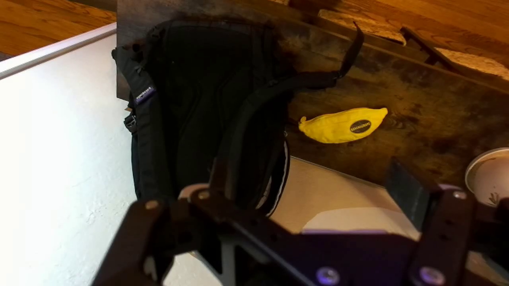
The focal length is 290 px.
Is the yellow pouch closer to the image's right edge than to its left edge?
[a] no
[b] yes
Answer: b
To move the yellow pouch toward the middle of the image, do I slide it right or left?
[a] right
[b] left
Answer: b
